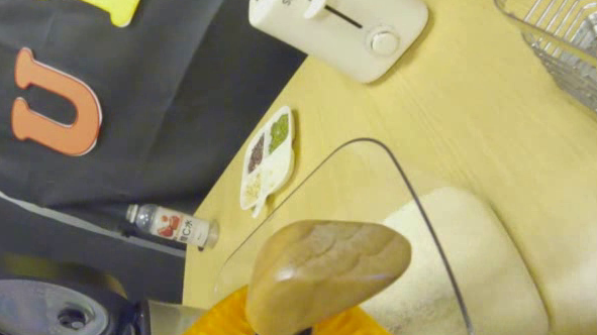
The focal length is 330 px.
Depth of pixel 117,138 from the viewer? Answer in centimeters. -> 74.3
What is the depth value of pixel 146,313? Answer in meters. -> 0.308
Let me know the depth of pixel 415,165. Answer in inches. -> 11.2
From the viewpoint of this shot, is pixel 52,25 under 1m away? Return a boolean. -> True
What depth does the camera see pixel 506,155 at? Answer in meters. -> 0.208
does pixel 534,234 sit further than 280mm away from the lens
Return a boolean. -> False
